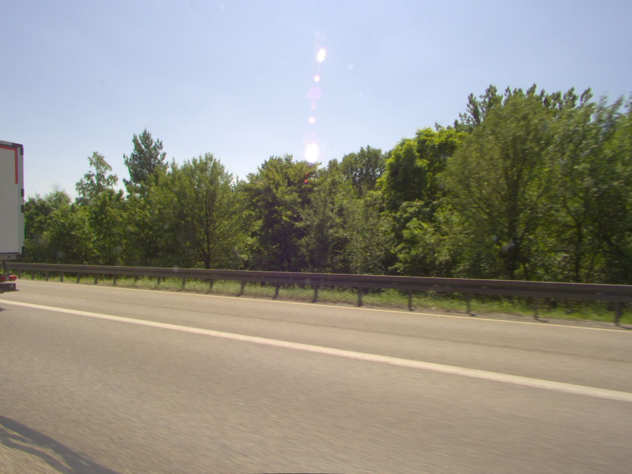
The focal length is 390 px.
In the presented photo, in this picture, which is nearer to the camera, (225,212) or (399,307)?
(399,307)

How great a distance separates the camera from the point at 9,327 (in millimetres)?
6911

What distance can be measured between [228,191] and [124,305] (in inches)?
462

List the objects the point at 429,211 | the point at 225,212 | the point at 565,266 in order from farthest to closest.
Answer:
the point at 225,212 > the point at 429,211 > the point at 565,266

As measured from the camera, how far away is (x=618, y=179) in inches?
474

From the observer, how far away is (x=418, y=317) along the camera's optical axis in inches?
325

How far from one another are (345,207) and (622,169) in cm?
1299

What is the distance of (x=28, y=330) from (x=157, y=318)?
2234mm

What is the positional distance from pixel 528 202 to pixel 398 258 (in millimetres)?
7711

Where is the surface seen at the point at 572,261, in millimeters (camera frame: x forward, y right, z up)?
(13639, 8687, -808)

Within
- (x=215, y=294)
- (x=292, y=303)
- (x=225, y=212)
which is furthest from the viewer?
(x=225, y=212)

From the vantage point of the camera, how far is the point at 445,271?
53.3ft

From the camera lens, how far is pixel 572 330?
7.15 metres

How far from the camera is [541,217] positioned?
13224mm

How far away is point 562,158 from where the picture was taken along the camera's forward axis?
15.0m

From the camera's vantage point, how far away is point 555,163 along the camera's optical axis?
43.9ft

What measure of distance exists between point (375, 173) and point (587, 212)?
34404 mm

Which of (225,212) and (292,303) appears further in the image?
(225,212)

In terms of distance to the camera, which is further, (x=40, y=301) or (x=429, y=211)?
(x=429, y=211)

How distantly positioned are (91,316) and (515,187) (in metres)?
12.3

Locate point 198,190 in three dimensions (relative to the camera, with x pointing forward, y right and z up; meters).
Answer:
(21.11, -6.52, 2.43)

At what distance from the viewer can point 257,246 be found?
24039 mm

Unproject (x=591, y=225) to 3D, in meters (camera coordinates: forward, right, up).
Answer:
(13.56, 9.22, 0.35)
